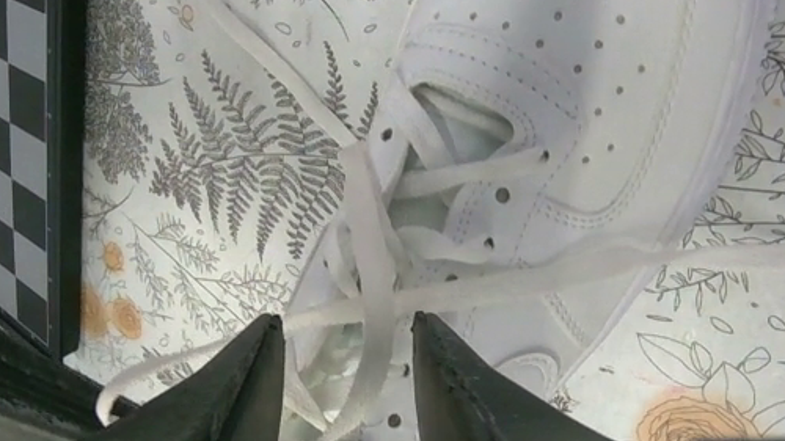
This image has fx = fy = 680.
1. Give the lateral move that would center the gripper on the shoe seen at 540,157. Reply in plain English.
Looks like 4.8 cm right.
2. If I'm looking through this camera, how far away is the shoe seen at 540,157? Reply in plain English.
Estimated at 16.7 cm.
